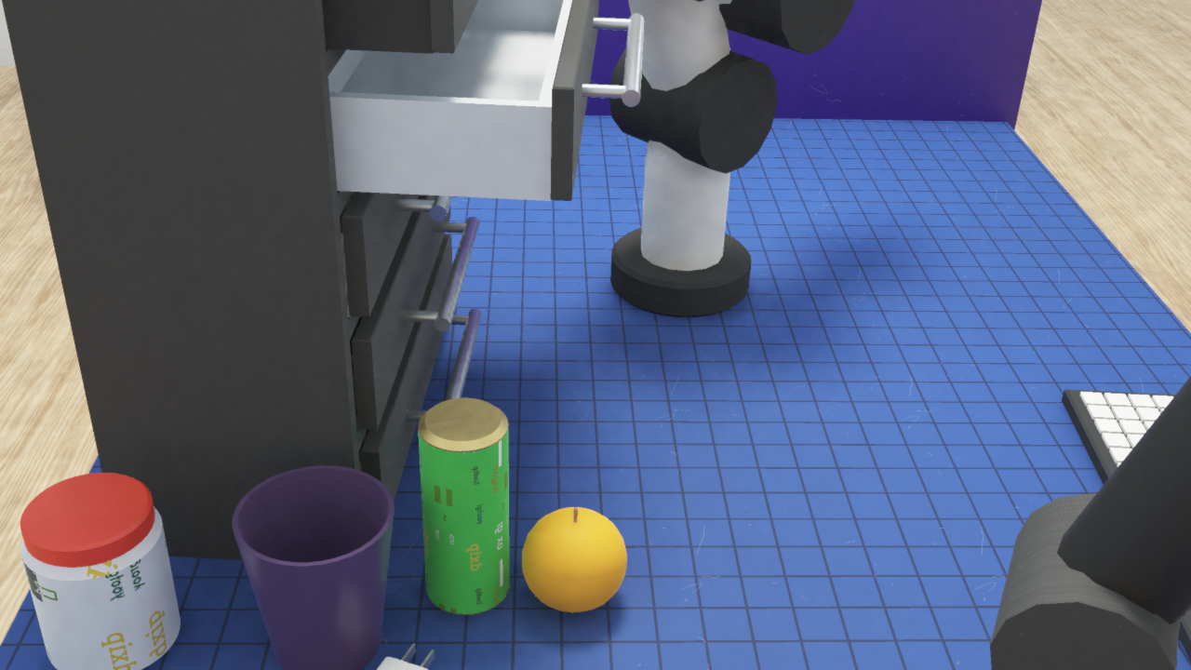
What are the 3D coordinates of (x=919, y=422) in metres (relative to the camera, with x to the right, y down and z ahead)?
(0.255, 0.069, 0.988)

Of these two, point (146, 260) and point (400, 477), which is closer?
point (146, 260)

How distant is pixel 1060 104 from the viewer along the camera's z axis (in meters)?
3.578

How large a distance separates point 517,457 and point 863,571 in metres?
0.264

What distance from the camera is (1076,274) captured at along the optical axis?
1.215 m

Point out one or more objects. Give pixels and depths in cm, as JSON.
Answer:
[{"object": "can", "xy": [465, 504], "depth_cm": 73.8}]

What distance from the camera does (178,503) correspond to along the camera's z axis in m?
0.804

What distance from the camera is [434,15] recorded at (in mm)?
654

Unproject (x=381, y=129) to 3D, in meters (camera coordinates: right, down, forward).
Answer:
(-0.118, -0.113, 0.690)

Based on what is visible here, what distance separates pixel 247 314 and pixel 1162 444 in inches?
19.31

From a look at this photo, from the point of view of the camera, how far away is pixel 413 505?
2.888 ft

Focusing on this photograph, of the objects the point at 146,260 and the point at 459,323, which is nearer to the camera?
the point at 146,260

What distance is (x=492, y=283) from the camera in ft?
3.820

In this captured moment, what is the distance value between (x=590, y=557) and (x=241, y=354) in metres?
0.241

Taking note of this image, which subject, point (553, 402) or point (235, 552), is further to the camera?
point (553, 402)

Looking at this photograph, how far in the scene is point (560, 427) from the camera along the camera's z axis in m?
0.968

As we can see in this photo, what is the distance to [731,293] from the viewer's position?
3.682 ft

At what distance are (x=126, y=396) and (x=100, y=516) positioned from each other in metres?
0.089
